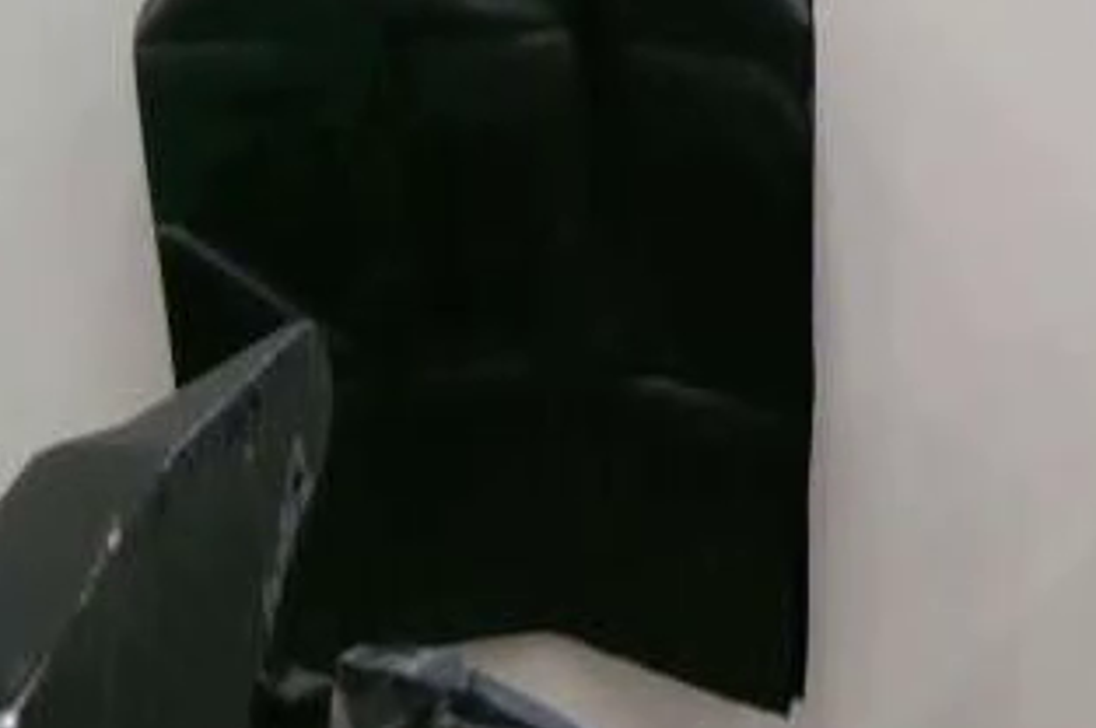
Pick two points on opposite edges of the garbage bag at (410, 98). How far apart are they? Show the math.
True size ~ 29.2 cm
Opposite edges: (141, 95), (809, 103)
Size in pixels = sqrt((809 - 141)**2 + (103 - 95)**2) = 668 px
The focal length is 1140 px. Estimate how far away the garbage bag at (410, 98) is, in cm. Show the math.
Depth = focal length * true size / size in pixels = 1140 * 29.2 / 668 = 49.8 cm
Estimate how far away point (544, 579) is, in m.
0.572
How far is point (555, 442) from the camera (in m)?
0.550
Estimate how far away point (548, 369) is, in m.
0.543
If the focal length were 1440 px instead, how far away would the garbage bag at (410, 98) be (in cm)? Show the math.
Depth = focal length * true size / size in pixels = 1440 * 29.2 / 668 = 62.9 cm
